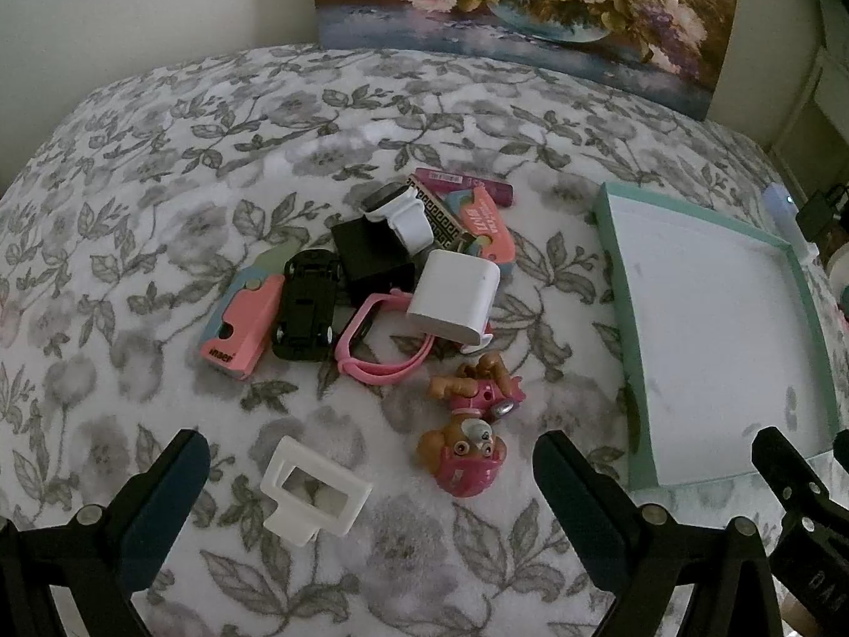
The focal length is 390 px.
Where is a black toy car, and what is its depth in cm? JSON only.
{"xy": [302, 326], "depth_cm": 21.8}
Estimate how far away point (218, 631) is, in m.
0.16
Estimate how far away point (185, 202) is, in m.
0.31
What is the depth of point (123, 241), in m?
0.30
